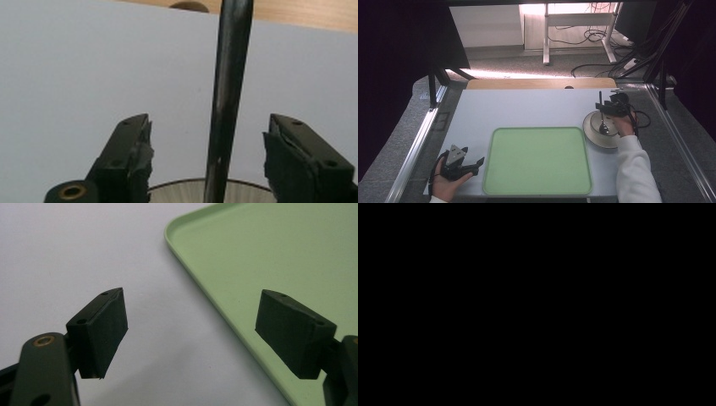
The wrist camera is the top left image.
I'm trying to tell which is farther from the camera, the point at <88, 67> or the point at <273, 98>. point at <88, 67>
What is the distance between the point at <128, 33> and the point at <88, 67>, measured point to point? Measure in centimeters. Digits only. 4.9
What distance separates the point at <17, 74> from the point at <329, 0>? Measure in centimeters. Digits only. 30.3
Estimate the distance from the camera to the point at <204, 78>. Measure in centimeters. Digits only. 24.7
